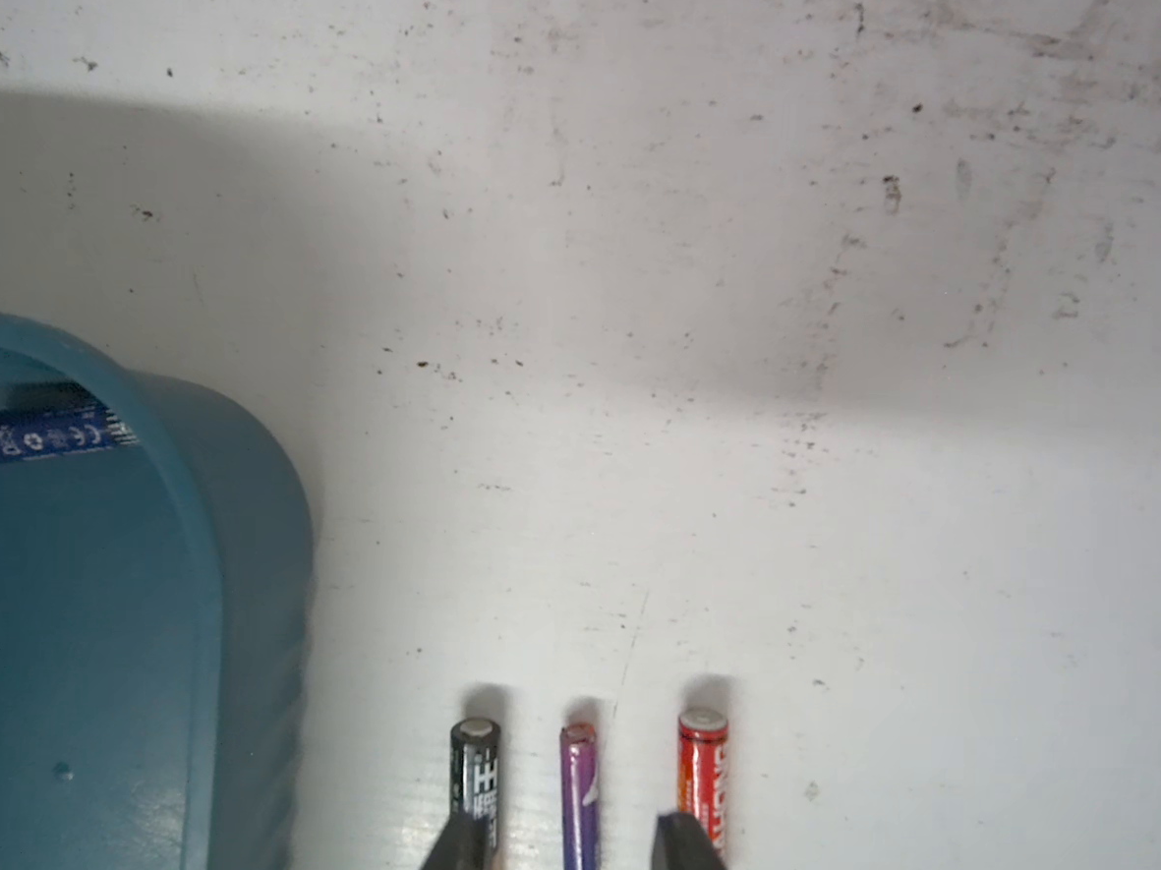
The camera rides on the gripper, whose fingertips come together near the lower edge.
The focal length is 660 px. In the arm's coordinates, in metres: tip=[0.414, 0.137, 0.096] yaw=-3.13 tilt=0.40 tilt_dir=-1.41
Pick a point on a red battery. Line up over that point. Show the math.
Red battery: at (700, 767)
Spot straight below the gripper: (579, 645)
Gap right in the image ≈ 0.032 m
Gap up in the image ≈ -0.025 m
Image right, in the arm's axes = (cos(yaw), sin(yaw)) = (cos(-3.13), sin(-3.13)) = (-1.000, -0.012)
Image up, in the arm's axes = (-sin(yaw), cos(yaw)) = (0.012, -1.000)
Move = gap right * image right + gap up * image up = 0.032 * (-1.000, -0.012) + (-0.025) * (0.012, -1.000) = (-0.032, 0.025) m
Target = tip + move = (0.414, 0.137) + (-0.032, 0.025) = (0.382, 0.162) m
Distance to move = sqrt((-0.032)^2 + 0.025^2) = 0.041 m
Lined up before the move (within 0.02 m)? 0.041 >= 0.02, so no
